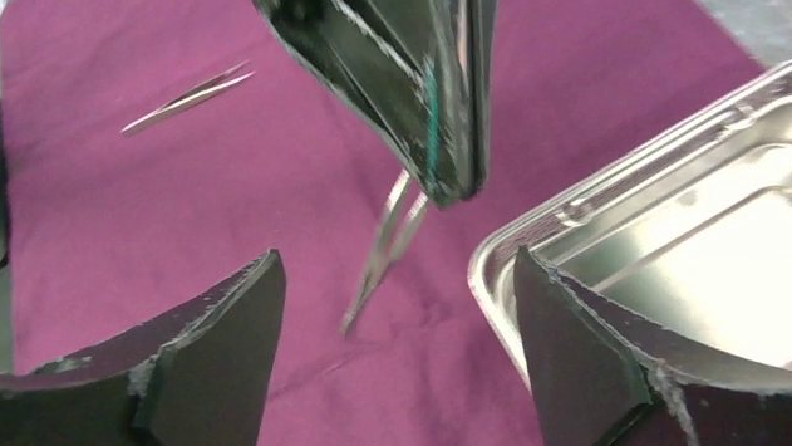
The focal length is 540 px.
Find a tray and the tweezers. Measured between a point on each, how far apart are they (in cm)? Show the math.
Tray: at (752, 231), depth ≈ 33.7 cm
Tweezers: at (224, 81), depth ≈ 49.4 cm
Difference in the image plane ≈ 40.4 cm
Depth difference = 49.4 − 33.7 = 15.7 cm
Distance = √(difference in the image plane² + depth difference²) = √(40.4² + 15.7²) = 43.3 cm
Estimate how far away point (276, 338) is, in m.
0.140
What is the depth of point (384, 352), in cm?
35.9
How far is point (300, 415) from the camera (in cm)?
35.4
